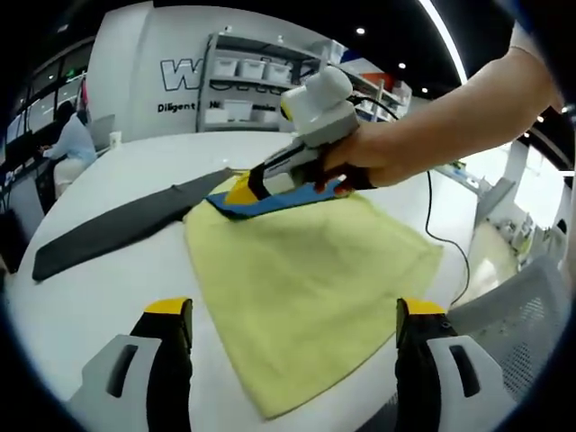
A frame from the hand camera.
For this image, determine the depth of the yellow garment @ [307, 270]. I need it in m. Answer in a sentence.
The depth is 0.20 meters.
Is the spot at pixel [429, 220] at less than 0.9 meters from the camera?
yes
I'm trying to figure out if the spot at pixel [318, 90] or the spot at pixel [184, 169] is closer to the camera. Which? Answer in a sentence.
The spot at pixel [318, 90] is closer.
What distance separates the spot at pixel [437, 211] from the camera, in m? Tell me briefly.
0.45 meters from the camera.
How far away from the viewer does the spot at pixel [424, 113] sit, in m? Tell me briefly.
Approximately 0.15 meters.
